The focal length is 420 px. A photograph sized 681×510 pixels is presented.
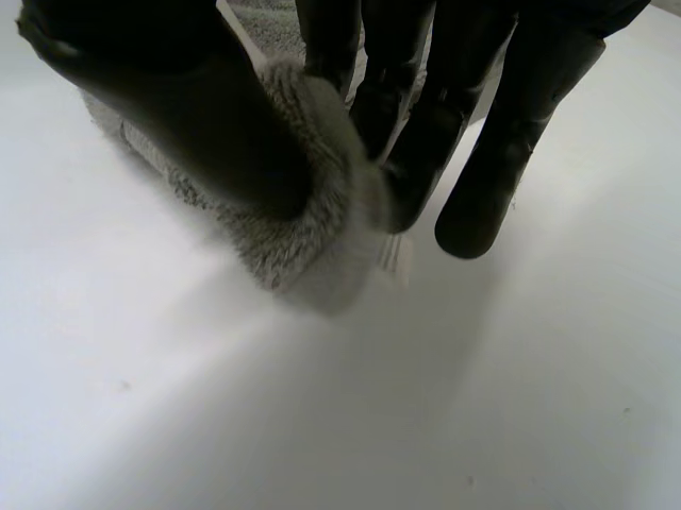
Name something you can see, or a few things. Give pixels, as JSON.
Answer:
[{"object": "towel", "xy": [309, 233]}]

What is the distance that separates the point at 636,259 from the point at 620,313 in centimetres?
4.0

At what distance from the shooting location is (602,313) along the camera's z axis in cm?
16.3

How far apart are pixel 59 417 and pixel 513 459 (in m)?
0.125

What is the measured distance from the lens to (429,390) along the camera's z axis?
5.07 inches

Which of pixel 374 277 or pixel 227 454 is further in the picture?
pixel 374 277

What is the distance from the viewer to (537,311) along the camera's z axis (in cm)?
15.7

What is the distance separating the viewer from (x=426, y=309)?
0.147 m

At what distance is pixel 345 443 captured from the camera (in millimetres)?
116

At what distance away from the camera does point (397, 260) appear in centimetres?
15.7

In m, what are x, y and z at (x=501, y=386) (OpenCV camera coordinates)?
(0.053, 0.043, 0.134)

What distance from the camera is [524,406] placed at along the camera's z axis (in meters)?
0.131

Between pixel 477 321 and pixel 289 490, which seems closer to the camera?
pixel 289 490

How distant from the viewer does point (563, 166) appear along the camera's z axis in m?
0.228

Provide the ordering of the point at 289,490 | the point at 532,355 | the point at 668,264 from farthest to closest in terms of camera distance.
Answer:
1. the point at 668,264
2. the point at 532,355
3. the point at 289,490

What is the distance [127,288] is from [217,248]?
0.031 m

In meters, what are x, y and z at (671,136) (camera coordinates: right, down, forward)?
(0.222, -0.077, 0.275)

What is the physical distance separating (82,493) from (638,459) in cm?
15.6
